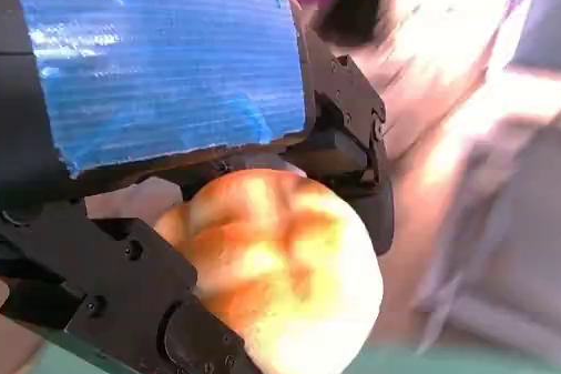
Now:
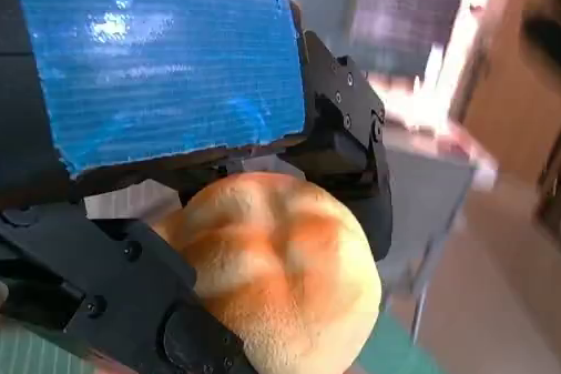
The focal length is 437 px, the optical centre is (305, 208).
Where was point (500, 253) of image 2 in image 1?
out of view
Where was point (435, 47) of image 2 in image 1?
out of view
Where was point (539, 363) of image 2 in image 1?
out of view
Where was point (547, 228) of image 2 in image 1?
out of view
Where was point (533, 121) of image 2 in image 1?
out of view
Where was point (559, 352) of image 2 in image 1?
out of view
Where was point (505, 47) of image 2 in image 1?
out of view
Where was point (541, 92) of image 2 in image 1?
out of view
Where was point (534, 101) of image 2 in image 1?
out of view
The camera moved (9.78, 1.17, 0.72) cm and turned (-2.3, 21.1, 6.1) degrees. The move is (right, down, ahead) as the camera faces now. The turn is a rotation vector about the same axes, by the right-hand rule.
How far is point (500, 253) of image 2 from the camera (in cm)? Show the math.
Match in image 1: out of view, so can't triangulate
Depth ≈ 249.9 cm
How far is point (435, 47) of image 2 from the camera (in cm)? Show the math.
Match in image 1: out of view, so can't triangulate
Depth ≈ 126.1 cm
